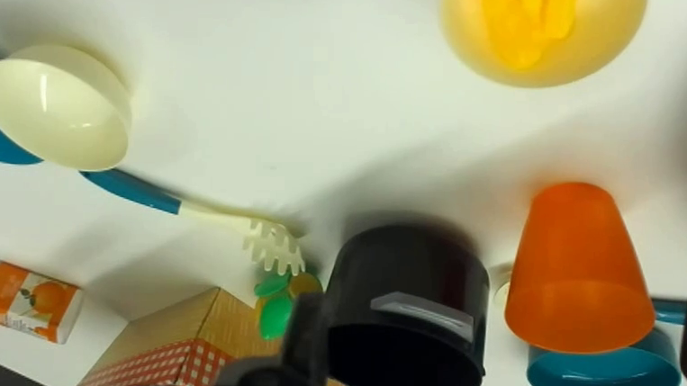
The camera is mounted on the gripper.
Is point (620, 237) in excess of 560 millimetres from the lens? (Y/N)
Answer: N.
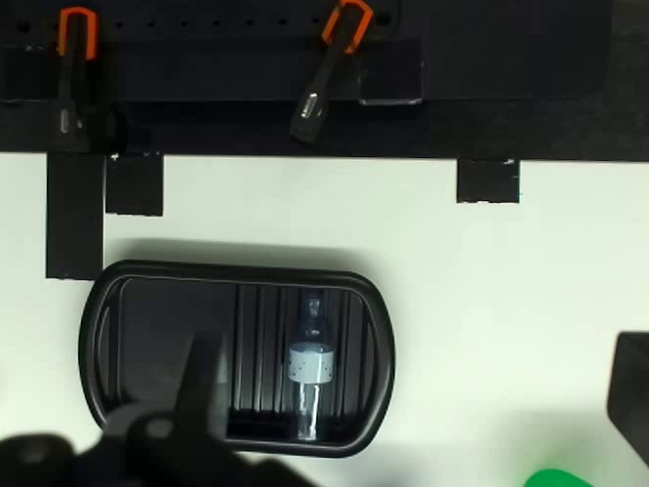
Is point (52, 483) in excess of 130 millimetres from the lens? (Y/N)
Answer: N.
